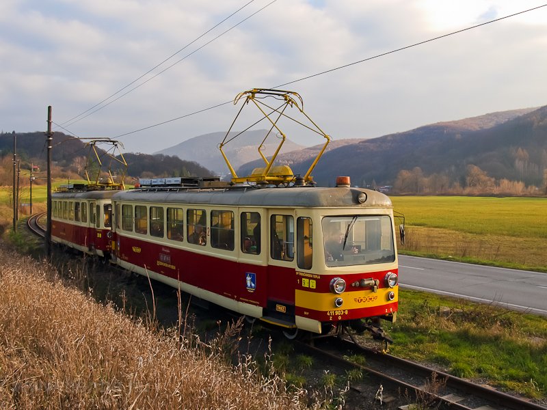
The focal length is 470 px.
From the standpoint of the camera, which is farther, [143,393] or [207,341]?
[207,341]

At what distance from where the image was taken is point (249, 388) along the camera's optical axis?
4.68 m

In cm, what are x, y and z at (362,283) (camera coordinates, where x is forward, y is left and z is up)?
(800, -149, -132)

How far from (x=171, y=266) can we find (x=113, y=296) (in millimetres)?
1669

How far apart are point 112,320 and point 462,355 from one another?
18.7 feet

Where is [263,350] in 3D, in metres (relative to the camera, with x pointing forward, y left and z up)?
(8.70, 0.18, -2.66)

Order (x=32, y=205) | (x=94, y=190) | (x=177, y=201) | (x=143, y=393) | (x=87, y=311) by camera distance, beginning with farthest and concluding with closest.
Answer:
(x=32, y=205), (x=94, y=190), (x=177, y=201), (x=87, y=311), (x=143, y=393)

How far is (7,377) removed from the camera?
4621 mm

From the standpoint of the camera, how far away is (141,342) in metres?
5.58

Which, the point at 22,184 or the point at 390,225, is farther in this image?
the point at 22,184

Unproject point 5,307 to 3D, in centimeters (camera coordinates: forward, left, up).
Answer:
(695, 392, -151)

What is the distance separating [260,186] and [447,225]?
31282mm

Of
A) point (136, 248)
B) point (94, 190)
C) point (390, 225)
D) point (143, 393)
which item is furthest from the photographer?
point (94, 190)

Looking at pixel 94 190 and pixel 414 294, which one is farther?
pixel 94 190

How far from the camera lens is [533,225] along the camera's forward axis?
35.9 m

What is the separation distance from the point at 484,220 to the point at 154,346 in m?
40.5

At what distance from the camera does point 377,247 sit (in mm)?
8422

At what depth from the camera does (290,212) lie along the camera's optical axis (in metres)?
8.31

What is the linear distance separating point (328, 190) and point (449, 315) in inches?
173

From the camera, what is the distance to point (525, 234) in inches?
1250

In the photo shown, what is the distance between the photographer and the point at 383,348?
8414mm

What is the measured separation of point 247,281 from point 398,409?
12.4ft

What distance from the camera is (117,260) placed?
1588cm
